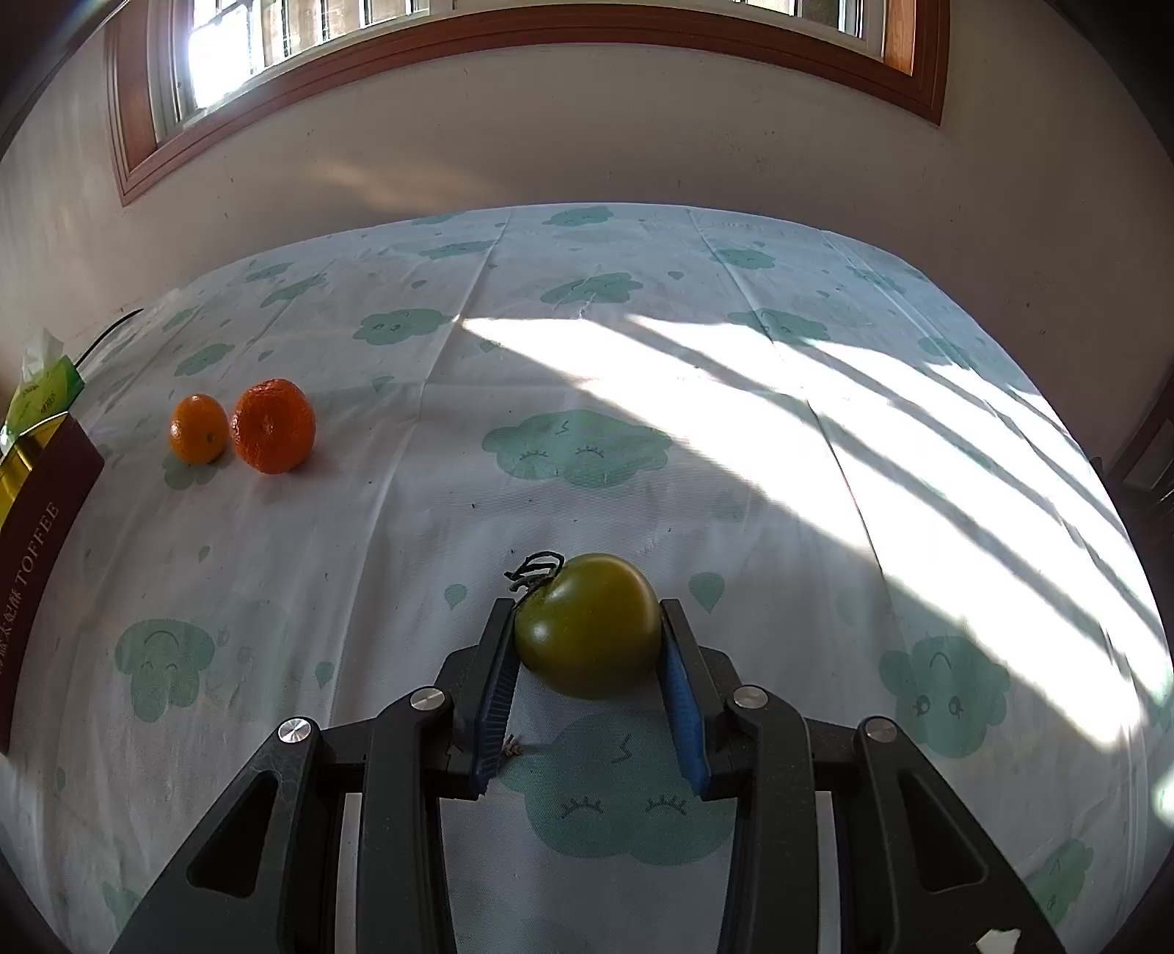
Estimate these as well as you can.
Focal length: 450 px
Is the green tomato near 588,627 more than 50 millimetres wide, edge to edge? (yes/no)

No.

